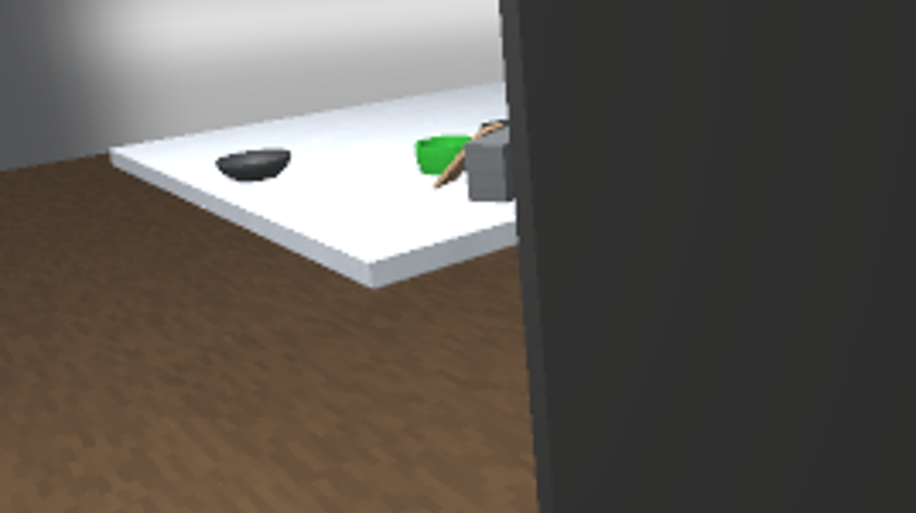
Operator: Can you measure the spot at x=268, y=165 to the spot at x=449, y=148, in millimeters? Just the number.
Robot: 247
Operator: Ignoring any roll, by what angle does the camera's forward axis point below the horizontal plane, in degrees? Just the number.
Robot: 18
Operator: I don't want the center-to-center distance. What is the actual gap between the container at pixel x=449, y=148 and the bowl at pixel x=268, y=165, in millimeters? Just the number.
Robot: 177
